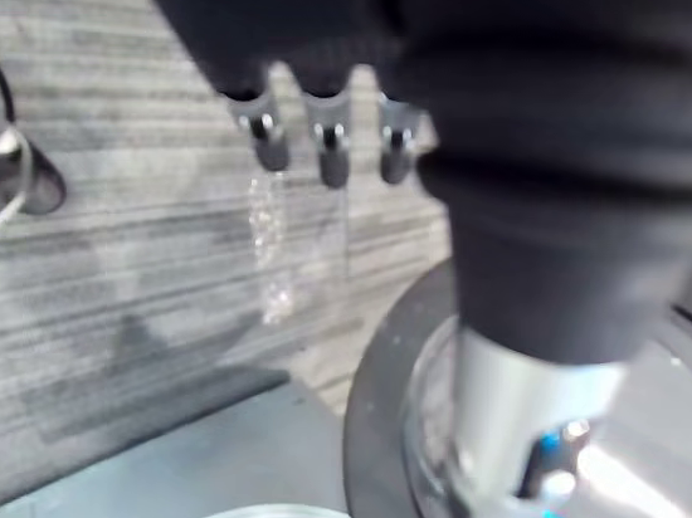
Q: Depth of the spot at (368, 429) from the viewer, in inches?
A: That's 17.3 inches.
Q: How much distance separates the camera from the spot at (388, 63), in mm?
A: Approximately 65 millimetres.
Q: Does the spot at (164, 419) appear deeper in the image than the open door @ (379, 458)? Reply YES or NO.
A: YES
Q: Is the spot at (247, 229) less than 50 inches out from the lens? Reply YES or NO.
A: YES
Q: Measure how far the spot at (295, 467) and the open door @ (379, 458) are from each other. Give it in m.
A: Close to 0.147 metres.
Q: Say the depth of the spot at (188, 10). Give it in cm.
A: I'd estimate 7.9 centimetres.
